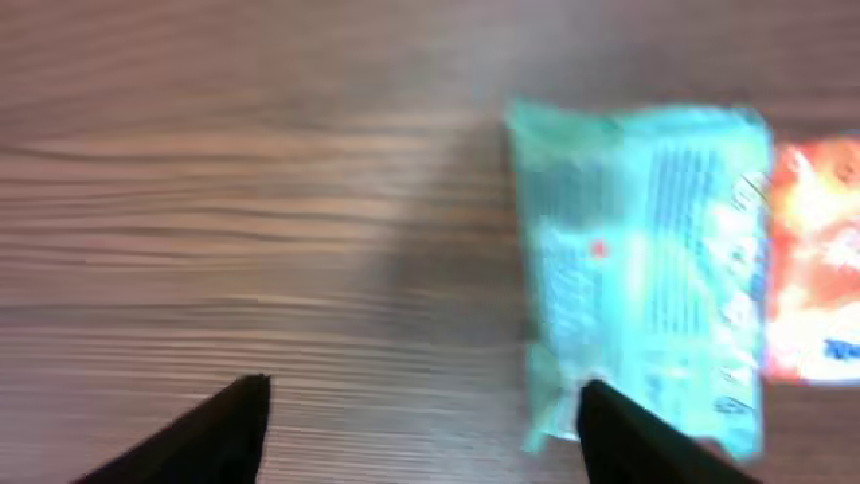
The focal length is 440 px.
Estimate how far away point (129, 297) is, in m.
0.18
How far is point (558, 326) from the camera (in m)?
0.15
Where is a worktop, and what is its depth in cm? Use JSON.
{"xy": [242, 175], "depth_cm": 16.6}
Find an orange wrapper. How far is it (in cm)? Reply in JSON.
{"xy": [813, 256], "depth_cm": 12.7}
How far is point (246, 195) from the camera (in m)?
0.17
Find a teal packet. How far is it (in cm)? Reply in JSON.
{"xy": [642, 269], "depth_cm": 13.5}
